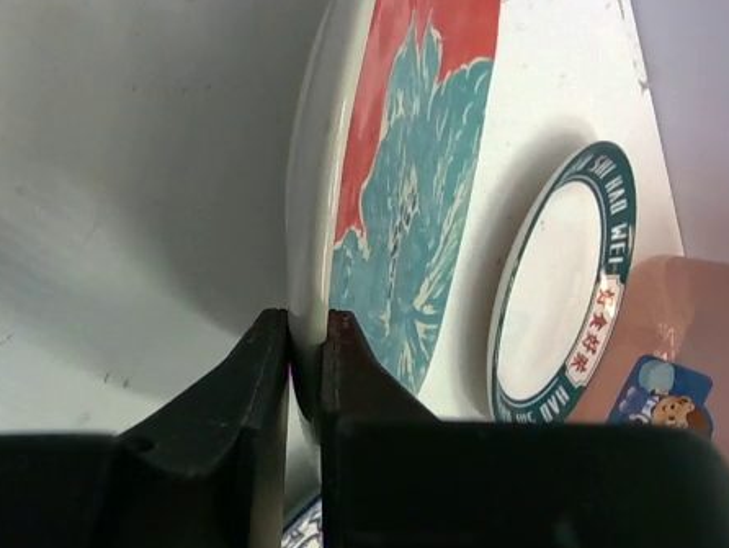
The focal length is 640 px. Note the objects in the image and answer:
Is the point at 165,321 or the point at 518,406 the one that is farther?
the point at 518,406

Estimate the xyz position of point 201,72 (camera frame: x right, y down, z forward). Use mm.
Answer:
(-47, -58, 181)

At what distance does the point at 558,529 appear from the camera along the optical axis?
0.032 meters

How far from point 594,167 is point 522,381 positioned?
0.143 metres

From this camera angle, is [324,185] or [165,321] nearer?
[324,185]

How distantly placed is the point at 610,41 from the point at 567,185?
0.095 meters

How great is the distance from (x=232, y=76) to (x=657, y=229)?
19.37 inches

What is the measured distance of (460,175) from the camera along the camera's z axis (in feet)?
0.786

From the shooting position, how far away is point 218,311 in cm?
20.9

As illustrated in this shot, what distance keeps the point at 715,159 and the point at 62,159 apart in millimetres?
516

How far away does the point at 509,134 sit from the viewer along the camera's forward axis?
33.0 centimetres

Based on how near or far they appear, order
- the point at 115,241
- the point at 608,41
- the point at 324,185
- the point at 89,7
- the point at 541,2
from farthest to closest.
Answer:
the point at 608,41
the point at 541,2
the point at 115,241
the point at 89,7
the point at 324,185

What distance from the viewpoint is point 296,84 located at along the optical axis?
21.0 centimetres

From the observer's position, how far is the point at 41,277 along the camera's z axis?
6.30 inches

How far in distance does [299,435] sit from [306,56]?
14.7 cm

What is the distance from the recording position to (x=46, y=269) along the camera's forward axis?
0.526 ft

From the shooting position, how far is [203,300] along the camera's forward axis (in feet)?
0.668

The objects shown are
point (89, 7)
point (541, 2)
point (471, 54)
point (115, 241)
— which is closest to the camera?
point (89, 7)

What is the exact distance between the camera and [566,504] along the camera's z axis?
1.30 inches

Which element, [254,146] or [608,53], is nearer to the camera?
[254,146]

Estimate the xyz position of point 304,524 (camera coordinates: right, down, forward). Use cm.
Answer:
(-2.6, 10.7, 27.5)

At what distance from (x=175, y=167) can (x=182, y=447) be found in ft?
0.415

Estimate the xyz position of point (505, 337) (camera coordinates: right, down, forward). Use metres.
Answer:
(0.084, 0.038, 0.387)
